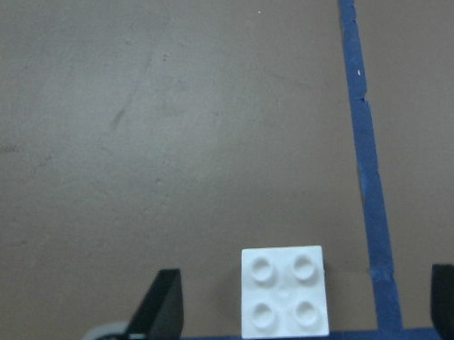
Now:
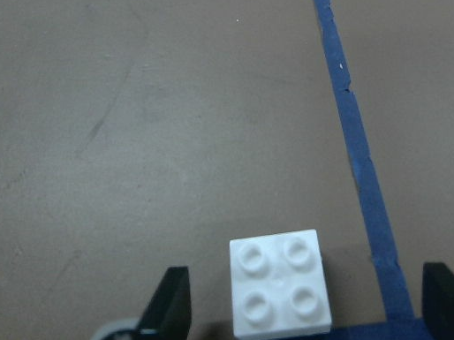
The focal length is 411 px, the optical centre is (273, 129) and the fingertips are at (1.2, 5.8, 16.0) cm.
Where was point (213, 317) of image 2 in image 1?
[222, 312]
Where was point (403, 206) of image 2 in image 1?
[404, 222]
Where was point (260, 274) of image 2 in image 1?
[267, 284]
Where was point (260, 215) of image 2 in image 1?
[269, 219]
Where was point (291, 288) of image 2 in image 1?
[295, 300]
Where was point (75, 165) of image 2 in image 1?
[98, 154]
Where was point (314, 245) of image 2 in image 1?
[319, 261]
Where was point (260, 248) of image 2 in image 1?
[269, 260]
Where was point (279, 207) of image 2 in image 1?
[288, 214]
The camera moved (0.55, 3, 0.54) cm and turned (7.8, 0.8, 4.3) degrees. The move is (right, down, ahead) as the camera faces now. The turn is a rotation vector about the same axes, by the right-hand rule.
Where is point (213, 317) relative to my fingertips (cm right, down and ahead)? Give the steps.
Match in image 1: (222, 312)
Lens distortion: small
Without the rotation = (222, 312) rotated by (-7.8, -0.8, -4.3) degrees = (229, 388)
Shift in y = 388 - 317 = 71 px
Pixels from centre = 388 - 129 = 259 px
Depth = (focal length * move down - pixels from centre * move ahead) / shift = (411 * 3 - 259 * 0.54) / 71 = (1233 - 139.86) / 71 = 1093.14 / 71 = 15.4 cm
Right of the camera = (x - centre x) * depth / focal length = (213 - 273) * 15.4 / 411 = -2.2 cm
Down from the camera = (y - centre y) * depth / focal length = (317 - 129) * 15.4 / 411 = 7.0 cm
From the fingertips = (right, down, depth) - fingertips = (-2.2, 7.0, 15.4) - (1.2, 5.8, 16.0) = (-3.4, 1.2, -0.6) cm
Between the fingers? maybe
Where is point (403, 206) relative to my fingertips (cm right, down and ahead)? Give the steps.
Match in image 1: (404, 222)
Lens distortion: small
Without the rotation = (404, 222) rotated by (-7.8, -0.8, -4.3) degrees = (412, 272)
Shift in y = 272 - 206 = 66 px
Pixels from centre = 272 - 129 = 143 px
Depth = (focal length * move down - pixels from centre * move ahead) / shift = (411 * 3 - 143 * 0.54) / 66 = (1233 - 77.22) / 66 = 1155.78 / 66 = 17.5 cm
Right of the camera = (x - centre x) * depth / focal length = (403 - 273) * 17.5 / 411 = 5.5 cm
Down from the camera = (y - centre y) * depth / focal length = (206 - 129) * 17.5 / 411 = 3.3 cm
From the fingertips = (right, down, depth) - fingertips = (5.5, 3.3, 17.5) - (1.2, 5.8, 16.0) = (4.3, -2.5, 1.5) cm
Between the fingers? no
